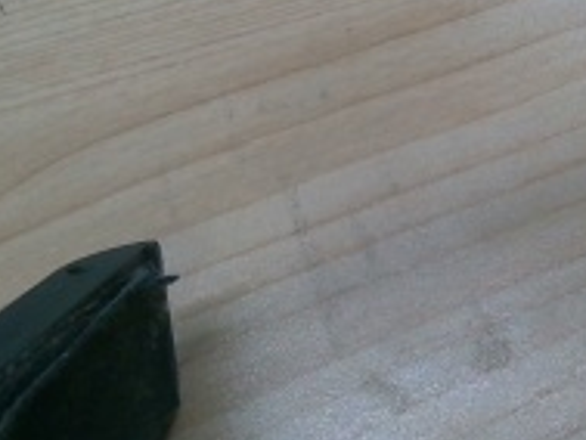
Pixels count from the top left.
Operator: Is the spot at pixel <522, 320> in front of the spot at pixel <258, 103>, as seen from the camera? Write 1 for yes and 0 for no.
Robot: 1
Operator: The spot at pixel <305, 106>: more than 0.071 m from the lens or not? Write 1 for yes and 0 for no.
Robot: 1
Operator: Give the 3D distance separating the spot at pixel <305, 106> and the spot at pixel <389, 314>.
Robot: 0.040 m
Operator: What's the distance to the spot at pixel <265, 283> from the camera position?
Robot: 0.104 m
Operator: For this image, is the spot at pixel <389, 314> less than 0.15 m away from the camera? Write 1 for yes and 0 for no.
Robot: 1
